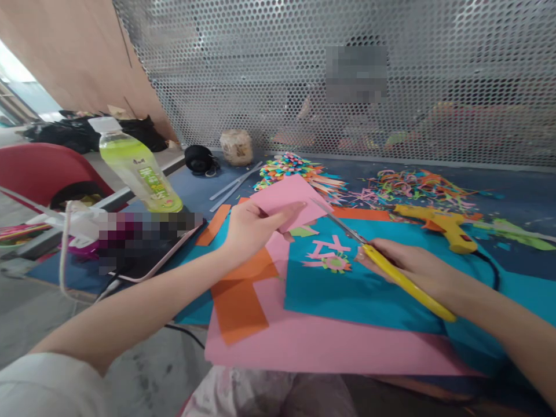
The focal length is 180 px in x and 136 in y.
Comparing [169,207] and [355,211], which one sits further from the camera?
[355,211]

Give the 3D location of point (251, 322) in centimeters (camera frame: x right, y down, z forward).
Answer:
(-3.1, 17.2, 20.1)

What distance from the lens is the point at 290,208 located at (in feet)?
0.703

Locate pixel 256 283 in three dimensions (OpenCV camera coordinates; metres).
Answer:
(-0.029, 0.135, 0.243)

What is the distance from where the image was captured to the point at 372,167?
0.544 m

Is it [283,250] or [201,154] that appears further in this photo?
[201,154]

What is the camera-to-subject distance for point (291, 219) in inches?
8.68

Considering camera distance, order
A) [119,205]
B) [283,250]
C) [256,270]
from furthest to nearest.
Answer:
[119,205], [283,250], [256,270]

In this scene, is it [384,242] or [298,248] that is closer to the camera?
[384,242]

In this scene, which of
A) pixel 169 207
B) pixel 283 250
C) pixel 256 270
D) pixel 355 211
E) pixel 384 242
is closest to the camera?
pixel 384 242

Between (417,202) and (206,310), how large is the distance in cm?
47.0

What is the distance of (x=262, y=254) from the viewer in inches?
11.12

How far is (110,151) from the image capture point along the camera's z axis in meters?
0.235

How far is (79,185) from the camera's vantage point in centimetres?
80.9

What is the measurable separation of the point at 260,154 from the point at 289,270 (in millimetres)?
503

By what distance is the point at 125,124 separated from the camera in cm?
234.6

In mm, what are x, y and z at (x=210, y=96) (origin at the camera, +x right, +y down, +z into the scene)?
(-206, -448, 540)

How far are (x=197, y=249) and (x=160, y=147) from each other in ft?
10.870

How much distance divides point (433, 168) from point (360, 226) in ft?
1.315

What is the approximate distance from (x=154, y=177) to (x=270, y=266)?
0.871ft

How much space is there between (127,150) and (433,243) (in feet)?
1.652

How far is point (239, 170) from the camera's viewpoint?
517 millimetres

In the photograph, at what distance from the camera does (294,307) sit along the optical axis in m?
0.215
